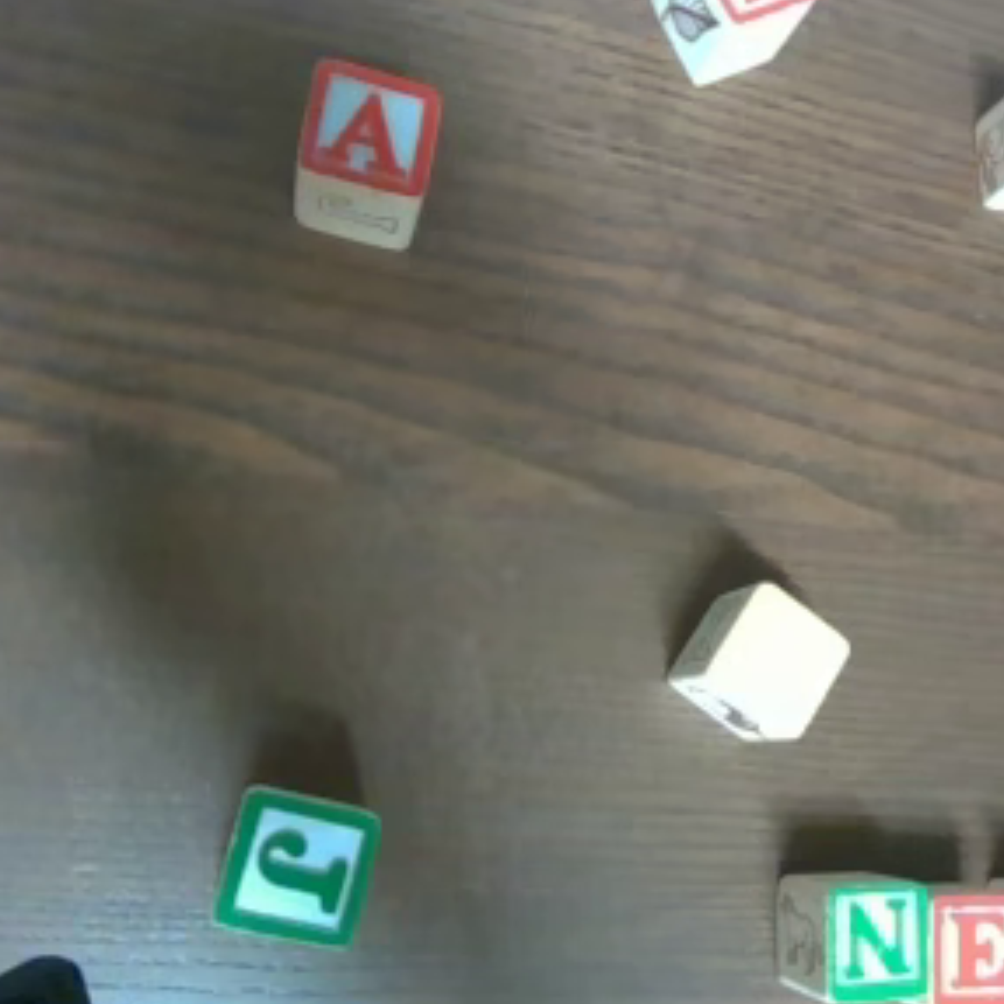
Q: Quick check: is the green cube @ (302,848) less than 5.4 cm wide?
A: yes
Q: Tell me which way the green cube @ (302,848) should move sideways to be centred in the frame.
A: right
